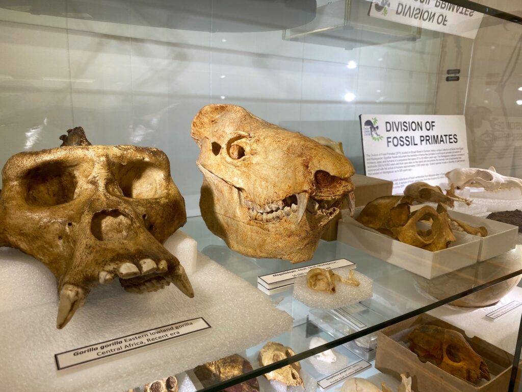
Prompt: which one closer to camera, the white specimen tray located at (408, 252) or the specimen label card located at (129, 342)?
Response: specimen label card

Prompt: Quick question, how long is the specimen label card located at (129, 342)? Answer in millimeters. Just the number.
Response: 118

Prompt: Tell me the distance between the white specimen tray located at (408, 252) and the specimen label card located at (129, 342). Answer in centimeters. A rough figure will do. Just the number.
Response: 33

